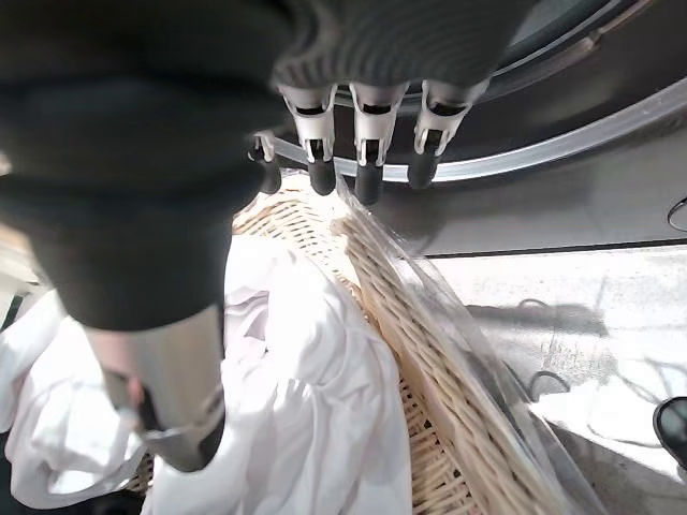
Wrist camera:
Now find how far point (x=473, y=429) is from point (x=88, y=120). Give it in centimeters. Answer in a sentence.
Point (x=88, y=120) and point (x=473, y=429) sit about 15.7cm from each other.
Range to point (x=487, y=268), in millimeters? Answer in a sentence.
Point (x=487, y=268) appears at a camera distance of 628mm.
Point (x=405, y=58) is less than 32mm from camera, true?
No
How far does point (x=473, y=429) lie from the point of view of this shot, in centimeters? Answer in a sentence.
Point (x=473, y=429) lies at roughly 14.0cm from the camera.
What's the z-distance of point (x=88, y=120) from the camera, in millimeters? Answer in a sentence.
The distance from the camera to point (x=88, y=120) is 42mm.
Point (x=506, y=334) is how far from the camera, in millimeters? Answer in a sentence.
Point (x=506, y=334) lies at roughly 588mm from the camera.
